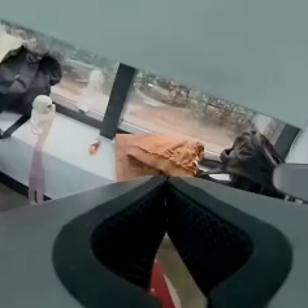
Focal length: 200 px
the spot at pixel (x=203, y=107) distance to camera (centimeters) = 105.5
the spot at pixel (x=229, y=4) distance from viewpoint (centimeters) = 54.6
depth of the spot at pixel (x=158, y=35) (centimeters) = 63.8
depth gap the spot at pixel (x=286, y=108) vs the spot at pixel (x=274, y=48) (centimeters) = 13.9
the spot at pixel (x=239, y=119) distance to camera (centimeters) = 108.1
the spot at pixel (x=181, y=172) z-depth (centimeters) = 80.5
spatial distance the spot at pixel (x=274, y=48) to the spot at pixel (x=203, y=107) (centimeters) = 50.3
